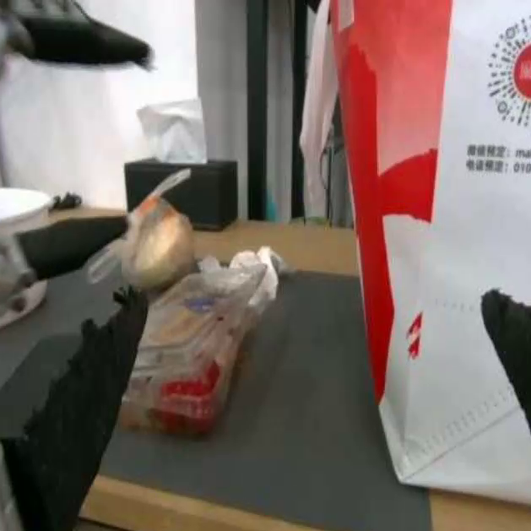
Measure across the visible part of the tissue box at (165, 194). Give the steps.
Physical size: about 22.6 cm
Edge pixels: (126, 194), (237, 195)
Size in the image = sqrt((237 - 126)^2 + (195 - 194)^2) = 111 px
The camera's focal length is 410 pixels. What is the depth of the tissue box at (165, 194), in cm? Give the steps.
Depth = focal length * physical size / size in the image = 410 * 22.6 / 111 = 83.5 cm
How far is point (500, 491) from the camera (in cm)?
25.6
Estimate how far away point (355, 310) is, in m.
0.513
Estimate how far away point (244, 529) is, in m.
0.255
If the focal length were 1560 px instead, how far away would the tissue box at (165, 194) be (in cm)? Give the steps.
Depth = focal length * physical size / size in the image = 1560 * 22.6 / 111 = 317.6 cm
